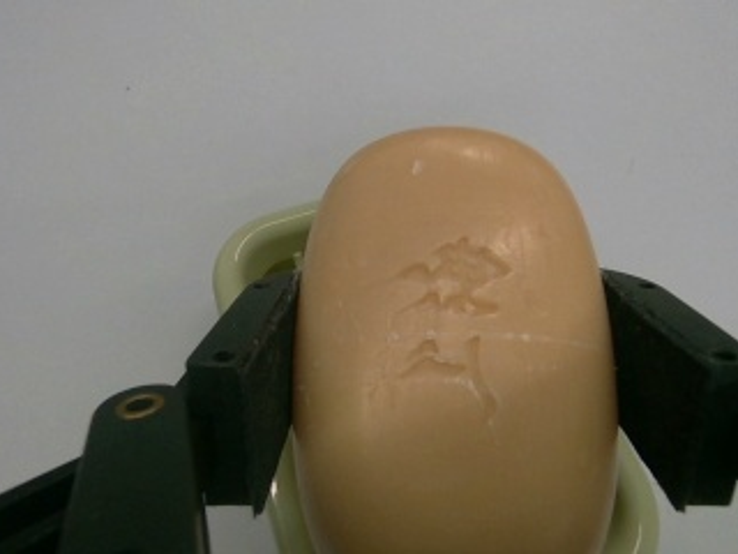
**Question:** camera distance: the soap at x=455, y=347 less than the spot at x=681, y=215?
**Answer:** yes

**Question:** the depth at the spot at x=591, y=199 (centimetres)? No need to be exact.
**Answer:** 19cm

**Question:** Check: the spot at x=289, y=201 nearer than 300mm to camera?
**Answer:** yes

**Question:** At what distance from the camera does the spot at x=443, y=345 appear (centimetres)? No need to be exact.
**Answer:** 7cm

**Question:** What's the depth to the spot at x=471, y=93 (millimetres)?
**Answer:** 213mm

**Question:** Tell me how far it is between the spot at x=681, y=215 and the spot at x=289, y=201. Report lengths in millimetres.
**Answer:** 148mm

